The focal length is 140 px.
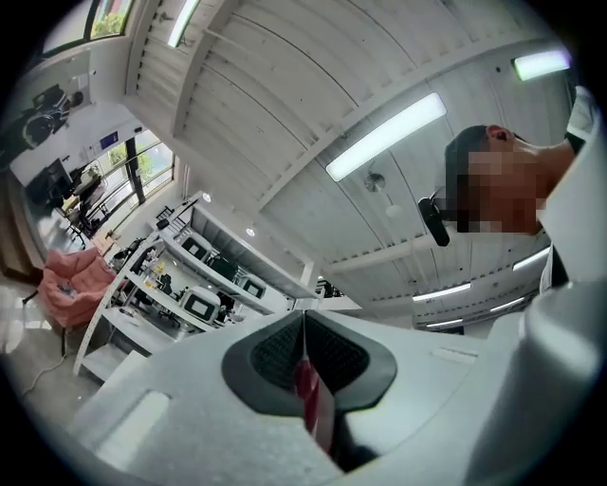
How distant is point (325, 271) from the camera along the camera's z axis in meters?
3.206

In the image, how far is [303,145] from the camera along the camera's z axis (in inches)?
63.23

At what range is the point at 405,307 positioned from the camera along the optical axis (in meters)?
3.902

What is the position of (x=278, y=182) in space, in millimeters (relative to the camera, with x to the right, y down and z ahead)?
(-351, -807, 1869)

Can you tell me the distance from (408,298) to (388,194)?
3416mm

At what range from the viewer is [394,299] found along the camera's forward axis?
3679mm

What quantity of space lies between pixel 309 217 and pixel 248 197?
3.737 ft

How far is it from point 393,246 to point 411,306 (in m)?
3.050

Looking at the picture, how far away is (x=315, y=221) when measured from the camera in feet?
8.270

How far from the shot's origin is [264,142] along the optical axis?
66.45 inches

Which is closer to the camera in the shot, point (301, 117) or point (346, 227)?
point (301, 117)

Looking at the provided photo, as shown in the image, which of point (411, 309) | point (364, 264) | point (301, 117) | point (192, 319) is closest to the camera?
point (192, 319)

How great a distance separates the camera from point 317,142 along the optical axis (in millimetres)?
1347

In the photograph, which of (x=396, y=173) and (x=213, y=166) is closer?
(x=396, y=173)

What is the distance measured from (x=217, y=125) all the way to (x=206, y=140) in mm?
380

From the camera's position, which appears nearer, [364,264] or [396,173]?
[396,173]

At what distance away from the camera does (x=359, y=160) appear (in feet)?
3.958

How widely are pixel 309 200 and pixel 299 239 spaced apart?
937 mm

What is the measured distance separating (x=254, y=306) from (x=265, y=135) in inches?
88.96

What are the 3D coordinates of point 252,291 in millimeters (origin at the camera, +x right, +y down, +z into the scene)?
(-584, 576, 1536)

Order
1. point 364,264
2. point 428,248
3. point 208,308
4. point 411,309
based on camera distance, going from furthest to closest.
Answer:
point 411,309
point 364,264
point 428,248
point 208,308

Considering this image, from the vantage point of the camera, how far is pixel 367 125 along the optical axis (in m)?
1.209

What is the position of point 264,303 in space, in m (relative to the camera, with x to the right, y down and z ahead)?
(-0.422, 0.656, 1.423)
